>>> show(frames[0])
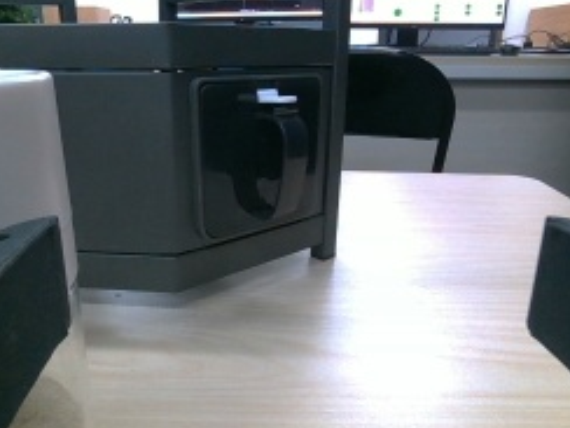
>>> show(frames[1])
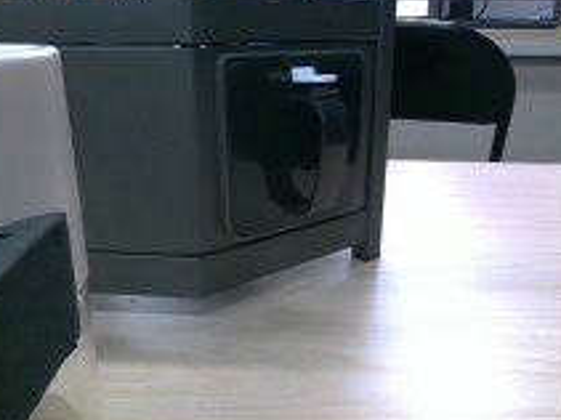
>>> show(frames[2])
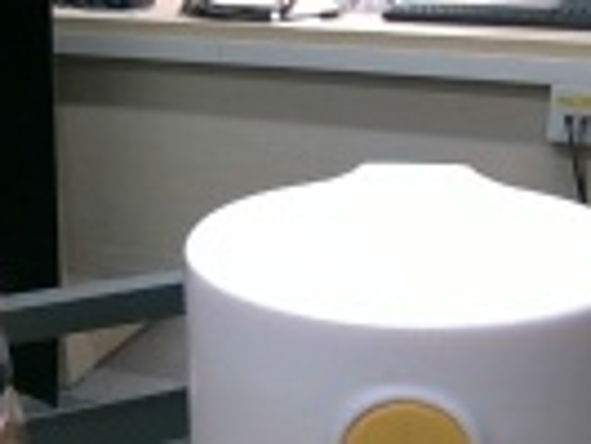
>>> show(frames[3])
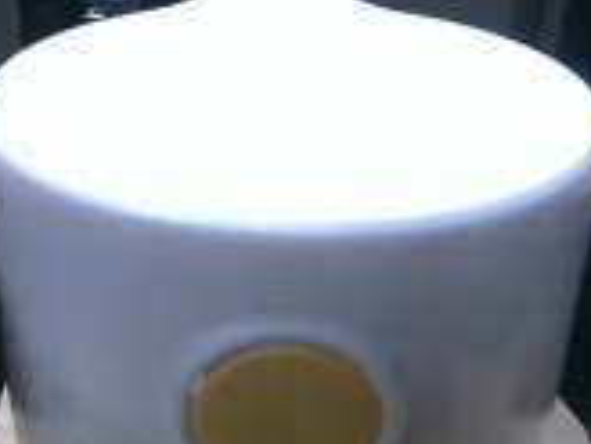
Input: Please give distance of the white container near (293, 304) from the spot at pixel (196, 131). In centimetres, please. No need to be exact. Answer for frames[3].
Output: approx. 2 cm
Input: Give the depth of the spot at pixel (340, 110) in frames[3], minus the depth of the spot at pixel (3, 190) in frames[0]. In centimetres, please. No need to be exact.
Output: -4 cm
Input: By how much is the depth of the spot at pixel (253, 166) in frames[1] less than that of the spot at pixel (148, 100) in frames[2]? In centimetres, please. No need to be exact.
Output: 145 cm
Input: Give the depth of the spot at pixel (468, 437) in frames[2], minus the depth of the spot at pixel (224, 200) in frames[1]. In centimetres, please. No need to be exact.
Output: -17 cm
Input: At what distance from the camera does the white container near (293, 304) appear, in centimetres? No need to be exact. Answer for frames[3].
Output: approx. 6 cm
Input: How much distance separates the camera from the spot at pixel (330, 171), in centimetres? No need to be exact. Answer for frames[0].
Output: approx. 36 cm
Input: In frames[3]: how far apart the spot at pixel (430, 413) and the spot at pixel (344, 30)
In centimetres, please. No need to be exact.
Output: approx. 4 cm
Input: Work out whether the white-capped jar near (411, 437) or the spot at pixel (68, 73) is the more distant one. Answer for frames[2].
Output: the spot at pixel (68, 73)
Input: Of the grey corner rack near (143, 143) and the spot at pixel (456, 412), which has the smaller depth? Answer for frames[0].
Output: the spot at pixel (456, 412)
